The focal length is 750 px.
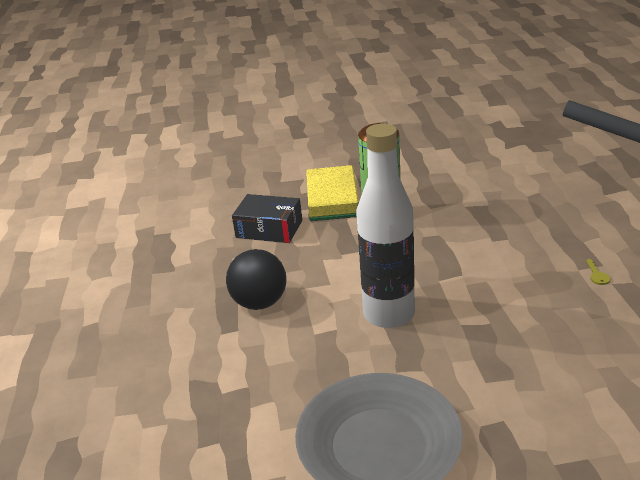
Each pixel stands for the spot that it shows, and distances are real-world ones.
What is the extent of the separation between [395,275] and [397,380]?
0.382 feet

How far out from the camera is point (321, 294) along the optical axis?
91.2 cm

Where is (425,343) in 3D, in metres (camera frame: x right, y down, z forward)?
(0.115, 0.113, 0.825)

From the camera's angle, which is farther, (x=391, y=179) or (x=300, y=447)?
(x=391, y=179)

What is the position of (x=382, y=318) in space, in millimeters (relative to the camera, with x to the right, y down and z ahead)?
(70, 88, 845)

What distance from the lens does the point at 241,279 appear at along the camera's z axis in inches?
33.70

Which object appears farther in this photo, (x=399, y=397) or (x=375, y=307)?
(x=375, y=307)

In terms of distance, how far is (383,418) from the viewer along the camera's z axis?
735 mm

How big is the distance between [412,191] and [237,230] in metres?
0.263

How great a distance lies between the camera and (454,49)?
155.6 centimetres

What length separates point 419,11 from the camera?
5.845 feet

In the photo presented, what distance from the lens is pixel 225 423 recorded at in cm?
75.2

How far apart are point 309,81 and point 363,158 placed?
0.551m

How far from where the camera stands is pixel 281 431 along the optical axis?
2.419 ft

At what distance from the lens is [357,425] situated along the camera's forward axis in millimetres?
730

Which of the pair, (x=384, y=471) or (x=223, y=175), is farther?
(x=223, y=175)

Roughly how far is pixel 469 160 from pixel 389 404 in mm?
527

